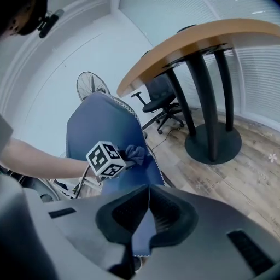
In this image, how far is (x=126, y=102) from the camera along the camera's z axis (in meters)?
1.460

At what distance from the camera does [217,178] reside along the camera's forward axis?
0.394m

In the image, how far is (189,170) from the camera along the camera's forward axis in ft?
1.915

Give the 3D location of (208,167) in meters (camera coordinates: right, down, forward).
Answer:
(0.529, 0.215, 0.493)

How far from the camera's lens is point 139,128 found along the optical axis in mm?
314

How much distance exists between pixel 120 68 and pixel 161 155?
154.5cm

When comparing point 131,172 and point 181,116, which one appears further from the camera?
point 181,116

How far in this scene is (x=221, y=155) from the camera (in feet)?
1.543

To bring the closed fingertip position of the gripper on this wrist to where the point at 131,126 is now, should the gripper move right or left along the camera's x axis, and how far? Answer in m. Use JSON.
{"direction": "left", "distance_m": 0.037}

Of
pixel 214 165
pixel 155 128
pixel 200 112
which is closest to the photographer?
pixel 214 165

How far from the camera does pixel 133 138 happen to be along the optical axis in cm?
34.7

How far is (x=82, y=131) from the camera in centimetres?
35.7

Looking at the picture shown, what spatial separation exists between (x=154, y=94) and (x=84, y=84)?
1076mm

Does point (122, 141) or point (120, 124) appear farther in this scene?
point (122, 141)

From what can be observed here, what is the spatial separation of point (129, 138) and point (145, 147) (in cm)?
9.3

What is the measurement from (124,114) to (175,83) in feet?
1.828

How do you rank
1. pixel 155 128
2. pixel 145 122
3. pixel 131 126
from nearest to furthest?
pixel 131 126
pixel 155 128
pixel 145 122

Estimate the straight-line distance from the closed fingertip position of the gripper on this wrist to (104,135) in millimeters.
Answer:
302

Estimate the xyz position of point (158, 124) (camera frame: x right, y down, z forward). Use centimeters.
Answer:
(34.4, -30.9, 152.8)

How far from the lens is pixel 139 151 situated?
33.4cm

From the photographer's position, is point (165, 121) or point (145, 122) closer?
point (165, 121)

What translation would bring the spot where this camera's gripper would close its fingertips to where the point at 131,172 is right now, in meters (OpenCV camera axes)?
(-0.054, 0.101, 0.284)

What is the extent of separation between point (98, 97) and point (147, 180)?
391mm

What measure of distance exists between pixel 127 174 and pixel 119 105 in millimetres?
312

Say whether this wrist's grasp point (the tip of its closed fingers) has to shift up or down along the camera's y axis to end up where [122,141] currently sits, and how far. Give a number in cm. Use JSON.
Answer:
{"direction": "up", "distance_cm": 5.1}

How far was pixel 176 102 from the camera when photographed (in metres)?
1.461

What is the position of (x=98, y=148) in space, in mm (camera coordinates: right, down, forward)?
(-107, 21, 206)
